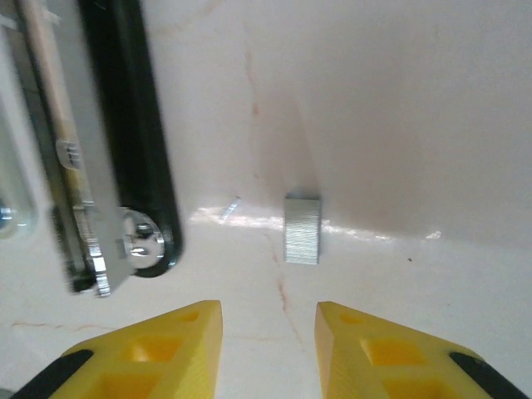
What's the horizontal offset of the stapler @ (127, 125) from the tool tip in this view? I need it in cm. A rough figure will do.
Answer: 5 centimeters left, roughly.
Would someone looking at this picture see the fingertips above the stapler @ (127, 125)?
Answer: No.
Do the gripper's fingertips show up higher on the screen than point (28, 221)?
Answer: No.
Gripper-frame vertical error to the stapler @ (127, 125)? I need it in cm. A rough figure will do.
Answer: It's 5 centimeters up in the gripper's frame.
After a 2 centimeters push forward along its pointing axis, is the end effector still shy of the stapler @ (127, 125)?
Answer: yes
